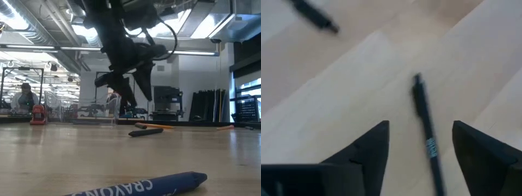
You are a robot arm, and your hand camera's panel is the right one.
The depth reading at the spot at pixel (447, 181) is 176 mm.
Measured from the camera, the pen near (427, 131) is 175 mm away.
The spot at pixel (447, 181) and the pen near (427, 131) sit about 56 mm from each other.
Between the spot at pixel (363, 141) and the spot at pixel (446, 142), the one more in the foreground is the spot at pixel (363, 141).
